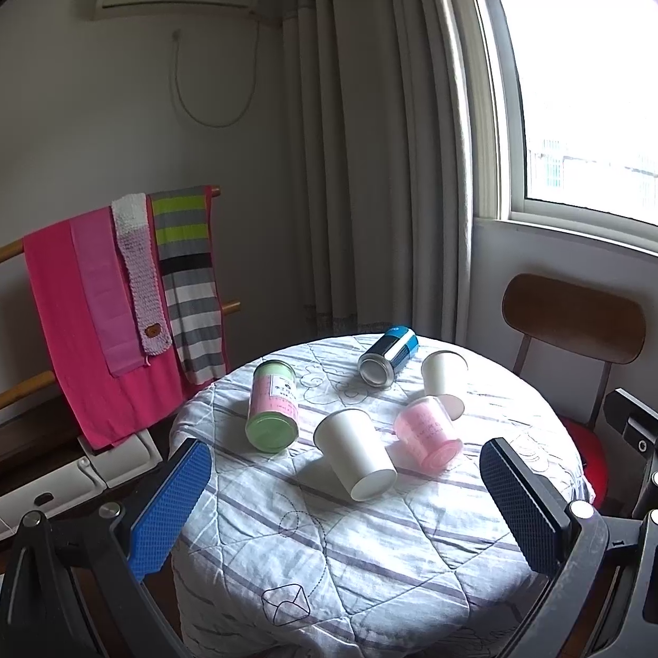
The true width of the blue can is 6 centimeters.
The straight-line distance between the blue can seen at 389,356 and the pink cup seen at 427,435 is 18 centimeters.
The picture puts the striped quilt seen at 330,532 at a depth of 28 centimeters.
In reality, the white paper cup seen at 355,453 is 6 centimeters wide.
The green-and-pink cup seen at 273,406 is roughly 6 centimeters across.
